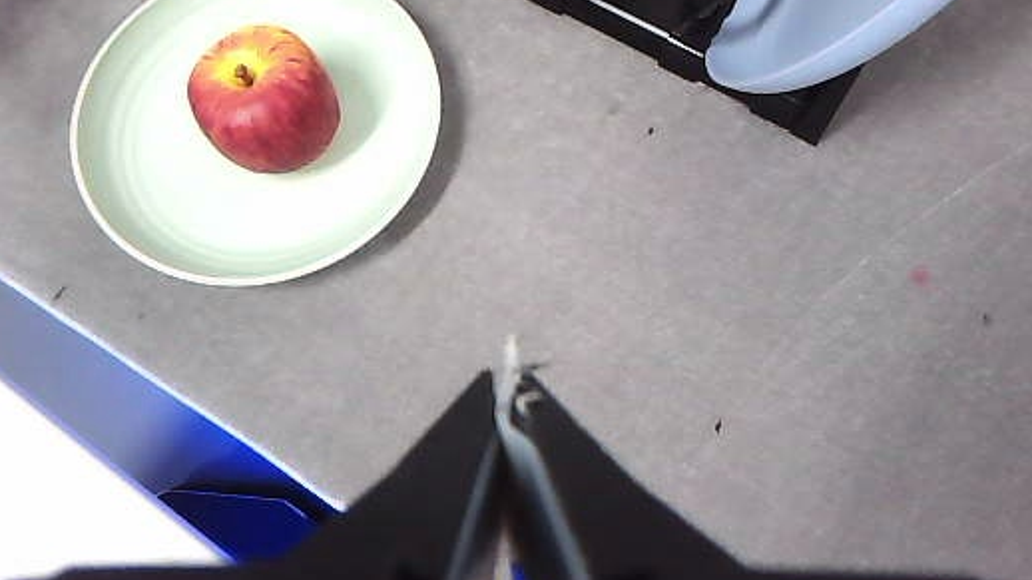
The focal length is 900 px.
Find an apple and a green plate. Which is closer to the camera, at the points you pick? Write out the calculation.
Apple: pixel (263, 98), depth ≈ 44.0 cm
Green plate: pixel (176, 196), depth ≈ 48.8 cm
Compare the depths: 44.0 < 48.8
Answer: apple
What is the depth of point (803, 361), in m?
0.453
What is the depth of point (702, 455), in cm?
43.8
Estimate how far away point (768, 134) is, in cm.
50.1
